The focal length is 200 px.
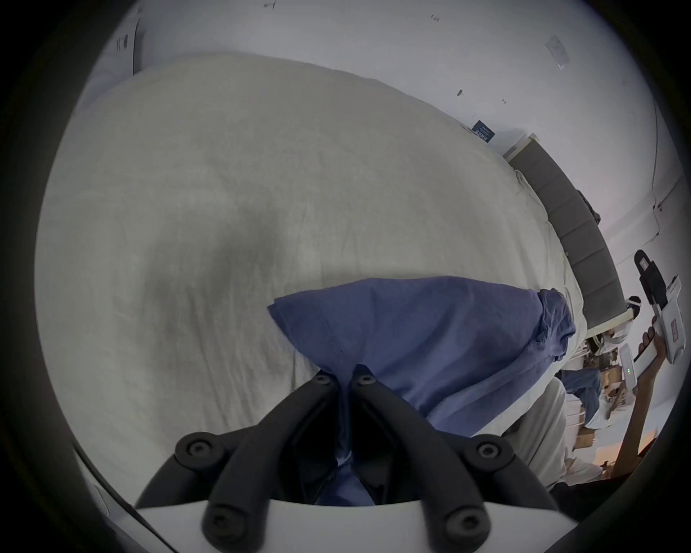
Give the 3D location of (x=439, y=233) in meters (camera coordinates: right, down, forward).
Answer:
(0.120, -0.056, 0.241)

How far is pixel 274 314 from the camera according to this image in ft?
0.433

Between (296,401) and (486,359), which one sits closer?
(296,401)

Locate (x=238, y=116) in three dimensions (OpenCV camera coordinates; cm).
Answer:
(-14.5, -21.7, 19.3)

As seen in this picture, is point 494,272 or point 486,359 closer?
point 486,359

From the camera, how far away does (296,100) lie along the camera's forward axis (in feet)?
0.848

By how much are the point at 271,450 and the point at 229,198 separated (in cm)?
17.9

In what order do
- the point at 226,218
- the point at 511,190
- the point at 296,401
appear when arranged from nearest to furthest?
the point at 296,401 < the point at 226,218 < the point at 511,190

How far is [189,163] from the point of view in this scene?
14.4cm

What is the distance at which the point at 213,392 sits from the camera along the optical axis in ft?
0.328

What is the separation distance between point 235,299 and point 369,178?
199 mm

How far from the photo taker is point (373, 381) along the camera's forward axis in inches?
3.39

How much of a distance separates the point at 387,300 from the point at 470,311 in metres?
0.106

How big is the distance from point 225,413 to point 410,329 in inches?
5.93

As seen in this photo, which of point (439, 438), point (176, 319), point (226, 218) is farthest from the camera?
point (226, 218)

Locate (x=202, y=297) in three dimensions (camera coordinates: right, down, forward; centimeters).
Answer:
(-9.9, 1.4, 11.8)

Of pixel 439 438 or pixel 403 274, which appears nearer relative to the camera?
pixel 439 438

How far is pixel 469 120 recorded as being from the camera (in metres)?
0.791

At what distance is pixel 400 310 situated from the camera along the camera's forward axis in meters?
0.155

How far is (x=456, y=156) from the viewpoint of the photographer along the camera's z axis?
0.428 meters

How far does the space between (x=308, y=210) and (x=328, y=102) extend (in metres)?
0.294

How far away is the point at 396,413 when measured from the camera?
63 mm

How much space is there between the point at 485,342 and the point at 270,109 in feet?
1.367
